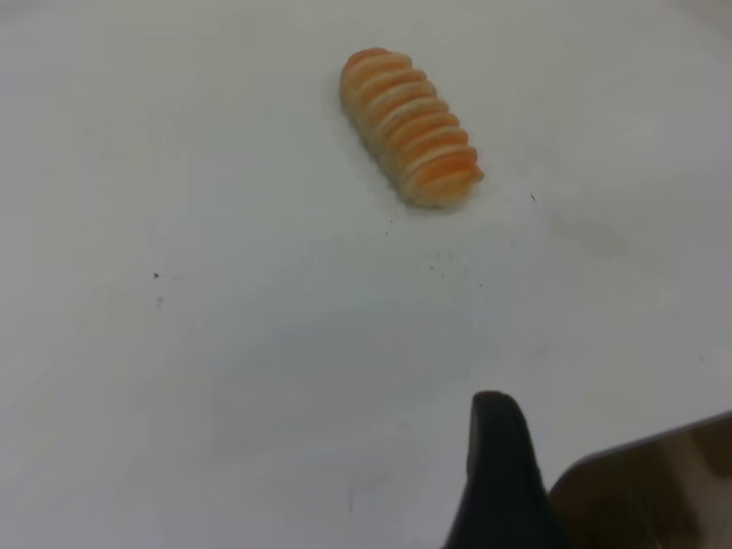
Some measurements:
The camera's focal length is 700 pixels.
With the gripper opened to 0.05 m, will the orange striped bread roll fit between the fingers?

nope

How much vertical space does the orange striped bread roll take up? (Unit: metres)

around 0.041 m

